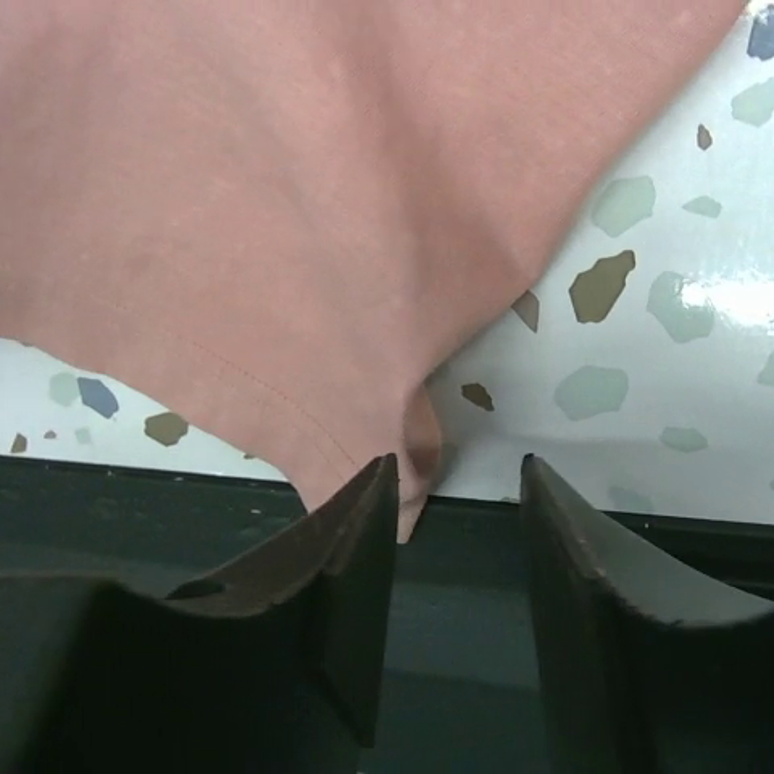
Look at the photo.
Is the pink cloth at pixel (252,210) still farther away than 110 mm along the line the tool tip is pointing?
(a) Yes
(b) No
(b) No
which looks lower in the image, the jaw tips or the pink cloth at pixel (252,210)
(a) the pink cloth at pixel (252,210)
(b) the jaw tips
(b) the jaw tips
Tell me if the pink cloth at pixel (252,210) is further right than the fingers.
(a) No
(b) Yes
(a) No
